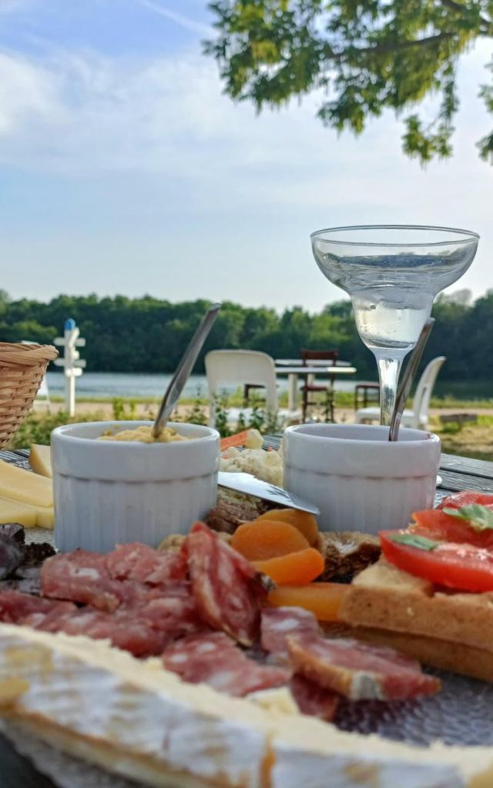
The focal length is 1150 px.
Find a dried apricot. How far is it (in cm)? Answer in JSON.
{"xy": [311, 599], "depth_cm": 51.6}
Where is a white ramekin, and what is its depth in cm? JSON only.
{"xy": [129, 485], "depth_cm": 58.4}
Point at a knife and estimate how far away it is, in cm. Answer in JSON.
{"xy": [263, 490], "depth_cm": 61.0}
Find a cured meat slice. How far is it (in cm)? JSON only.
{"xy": [360, 669], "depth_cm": 45.1}
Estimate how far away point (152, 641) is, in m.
0.471
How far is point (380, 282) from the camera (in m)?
0.752
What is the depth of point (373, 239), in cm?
75.5
